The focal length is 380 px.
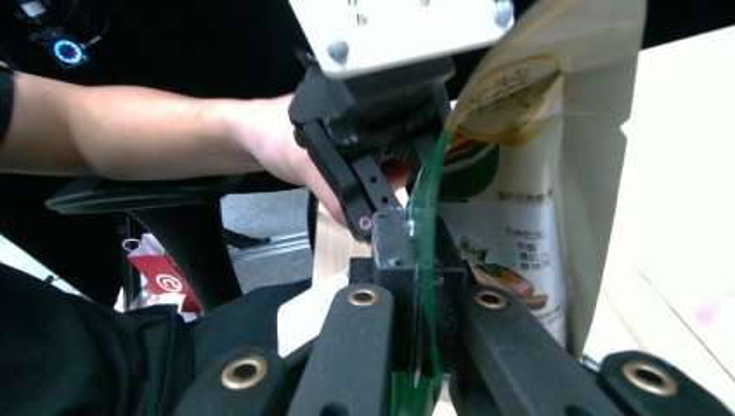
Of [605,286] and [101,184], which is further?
[101,184]

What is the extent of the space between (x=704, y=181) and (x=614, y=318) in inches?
5.92

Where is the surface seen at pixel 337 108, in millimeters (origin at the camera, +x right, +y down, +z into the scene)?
(-13, -44, 165)

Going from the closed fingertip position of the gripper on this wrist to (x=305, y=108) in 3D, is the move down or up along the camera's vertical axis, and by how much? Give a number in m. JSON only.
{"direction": "up", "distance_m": 0.052}

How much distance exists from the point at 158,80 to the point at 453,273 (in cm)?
120.6

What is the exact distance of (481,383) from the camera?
0.215 feet

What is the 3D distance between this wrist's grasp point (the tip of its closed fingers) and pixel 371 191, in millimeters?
62

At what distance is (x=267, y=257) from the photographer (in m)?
1.30

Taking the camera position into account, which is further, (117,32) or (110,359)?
(117,32)

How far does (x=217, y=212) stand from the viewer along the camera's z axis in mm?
447

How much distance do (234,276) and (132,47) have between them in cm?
85.8

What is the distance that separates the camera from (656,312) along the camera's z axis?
217mm

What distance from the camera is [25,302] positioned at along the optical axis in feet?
0.90

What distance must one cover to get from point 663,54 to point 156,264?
1187 mm

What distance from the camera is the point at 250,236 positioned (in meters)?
1.37

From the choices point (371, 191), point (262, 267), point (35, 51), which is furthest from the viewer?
point (262, 267)

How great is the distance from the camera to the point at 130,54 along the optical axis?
3.342ft

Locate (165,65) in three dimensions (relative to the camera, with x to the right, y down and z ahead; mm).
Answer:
(-552, -392, 1026)

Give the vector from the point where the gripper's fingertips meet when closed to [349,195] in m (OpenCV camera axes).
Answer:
(-0.017, -0.012, 0.055)

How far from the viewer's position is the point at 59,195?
41.6 cm

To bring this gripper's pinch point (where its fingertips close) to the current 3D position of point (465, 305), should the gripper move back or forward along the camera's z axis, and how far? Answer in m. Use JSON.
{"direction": "back", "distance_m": 0.044}

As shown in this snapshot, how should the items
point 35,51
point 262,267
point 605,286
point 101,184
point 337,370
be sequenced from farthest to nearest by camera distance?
point 262,267
point 35,51
point 101,184
point 605,286
point 337,370

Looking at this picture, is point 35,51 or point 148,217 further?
point 35,51

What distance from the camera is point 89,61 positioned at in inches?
39.53

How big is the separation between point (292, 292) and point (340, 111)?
234mm

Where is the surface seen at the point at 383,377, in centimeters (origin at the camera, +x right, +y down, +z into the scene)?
(0.2, 2.3, 5.1)

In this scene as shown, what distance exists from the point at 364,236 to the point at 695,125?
0.35 metres
